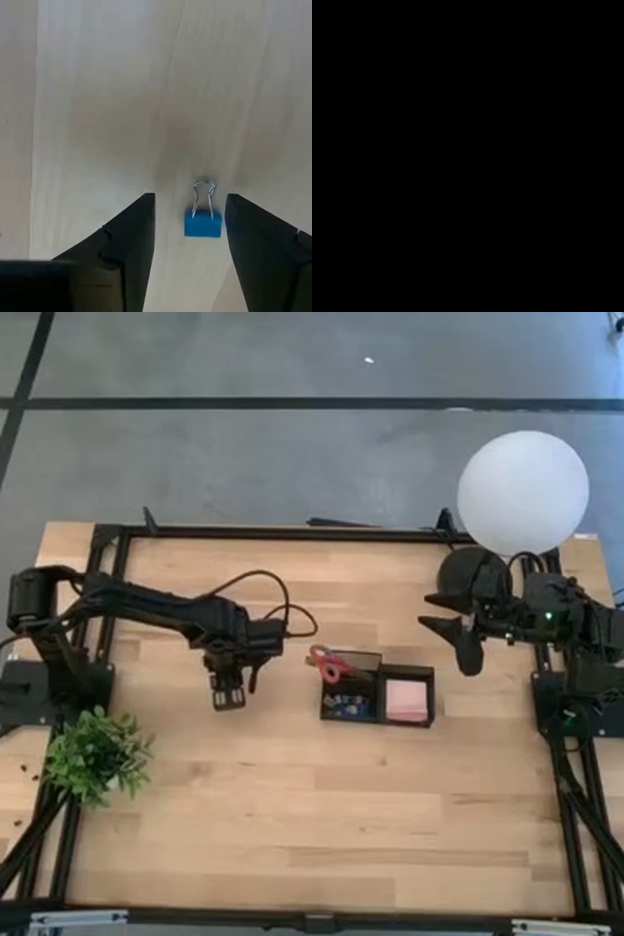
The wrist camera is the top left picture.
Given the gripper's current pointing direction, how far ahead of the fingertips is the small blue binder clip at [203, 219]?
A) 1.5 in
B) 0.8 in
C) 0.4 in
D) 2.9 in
C
